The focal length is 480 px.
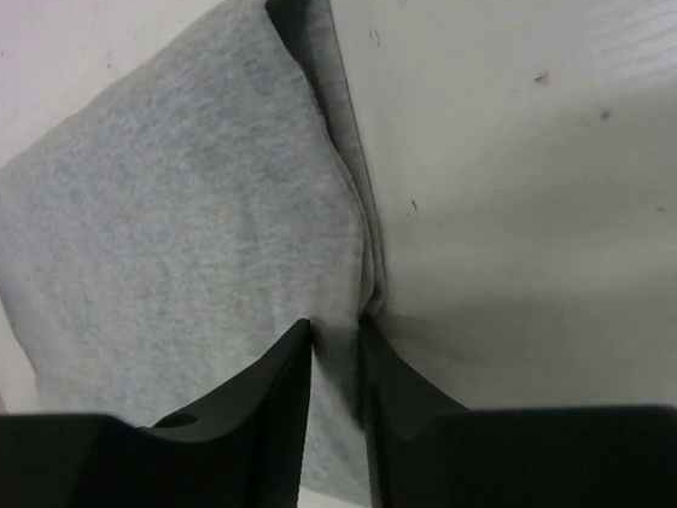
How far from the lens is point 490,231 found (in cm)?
11.4

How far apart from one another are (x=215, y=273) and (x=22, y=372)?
471mm

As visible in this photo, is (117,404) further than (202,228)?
Yes

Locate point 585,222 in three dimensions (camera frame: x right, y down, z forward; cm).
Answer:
(5.2, -0.7, 9.9)

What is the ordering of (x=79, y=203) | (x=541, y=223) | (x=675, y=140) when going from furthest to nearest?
(x=79, y=203) > (x=541, y=223) > (x=675, y=140)

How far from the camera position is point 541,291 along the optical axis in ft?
0.358

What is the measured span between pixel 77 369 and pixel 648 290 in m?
0.346

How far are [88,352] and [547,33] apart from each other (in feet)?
1.014

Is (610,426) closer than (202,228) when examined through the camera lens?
Yes

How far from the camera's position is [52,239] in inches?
11.15

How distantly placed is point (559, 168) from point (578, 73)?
19 millimetres

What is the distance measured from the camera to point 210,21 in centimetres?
14.1

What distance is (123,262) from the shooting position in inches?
9.05

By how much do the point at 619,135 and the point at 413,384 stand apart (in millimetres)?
63

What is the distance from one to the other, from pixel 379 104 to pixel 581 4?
0.051 metres

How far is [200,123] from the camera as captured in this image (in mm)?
157

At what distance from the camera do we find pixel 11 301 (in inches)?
15.59

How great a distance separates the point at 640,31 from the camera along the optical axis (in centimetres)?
8.4

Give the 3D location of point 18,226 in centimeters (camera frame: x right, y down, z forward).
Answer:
(-21.3, -1.8, 31.9)

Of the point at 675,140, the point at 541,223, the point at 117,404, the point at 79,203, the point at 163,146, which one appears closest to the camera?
the point at 675,140

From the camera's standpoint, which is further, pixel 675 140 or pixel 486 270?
pixel 486 270

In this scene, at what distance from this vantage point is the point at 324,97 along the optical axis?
13.6cm

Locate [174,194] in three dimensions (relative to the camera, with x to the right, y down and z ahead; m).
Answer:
(-0.062, -0.022, 0.183)
